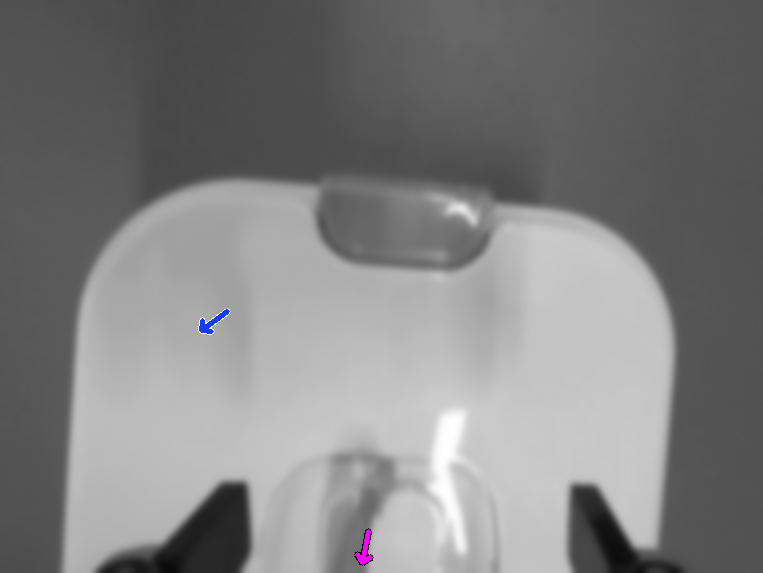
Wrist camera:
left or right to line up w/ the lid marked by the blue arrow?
left
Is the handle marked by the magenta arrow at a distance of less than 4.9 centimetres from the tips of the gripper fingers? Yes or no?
no
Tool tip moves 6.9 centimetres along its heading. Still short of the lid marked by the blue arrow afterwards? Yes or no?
no
